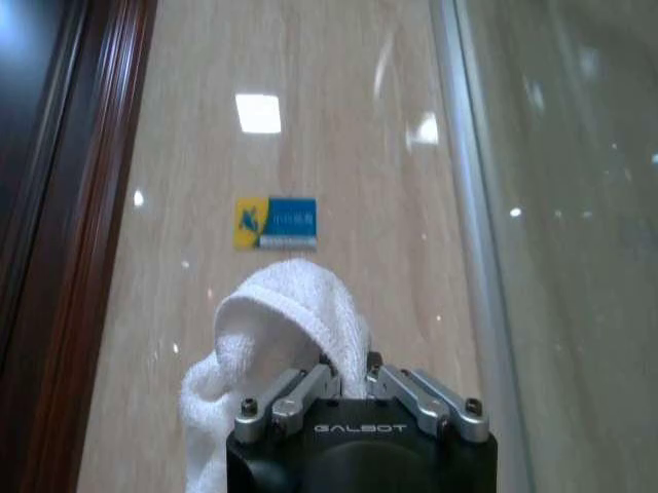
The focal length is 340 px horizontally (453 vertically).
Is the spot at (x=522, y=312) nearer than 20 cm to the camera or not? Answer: No.
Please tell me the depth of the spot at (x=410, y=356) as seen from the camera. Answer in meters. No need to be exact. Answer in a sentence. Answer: The distance between the lens and the spot at (x=410, y=356) is 0.47 m.
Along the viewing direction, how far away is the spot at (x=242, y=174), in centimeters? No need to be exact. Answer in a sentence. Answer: The spot at (x=242, y=174) is at a depth of 53 cm.
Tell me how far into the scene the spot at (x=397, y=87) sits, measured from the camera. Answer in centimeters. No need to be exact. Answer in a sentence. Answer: The spot at (x=397, y=87) has a depth from the camera of 60 cm.
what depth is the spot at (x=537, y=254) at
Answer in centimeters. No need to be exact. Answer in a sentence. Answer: The distance from the camera to the spot at (x=537, y=254) is 51 cm.
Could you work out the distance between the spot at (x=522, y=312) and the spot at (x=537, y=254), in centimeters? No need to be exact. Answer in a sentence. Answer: The real-world distance between the spot at (x=522, y=312) and the spot at (x=537, y=254) is approximately 7 cm.
